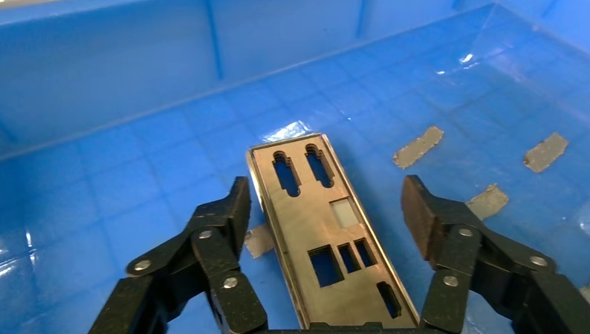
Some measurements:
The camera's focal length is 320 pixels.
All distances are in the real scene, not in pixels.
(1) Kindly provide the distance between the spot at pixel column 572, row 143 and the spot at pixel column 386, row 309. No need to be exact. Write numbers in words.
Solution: twenty centimetres
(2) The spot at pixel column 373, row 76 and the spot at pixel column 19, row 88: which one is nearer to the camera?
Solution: the spot at pixel column 19, row 88
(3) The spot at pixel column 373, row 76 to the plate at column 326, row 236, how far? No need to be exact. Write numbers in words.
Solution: fifteen centimetres
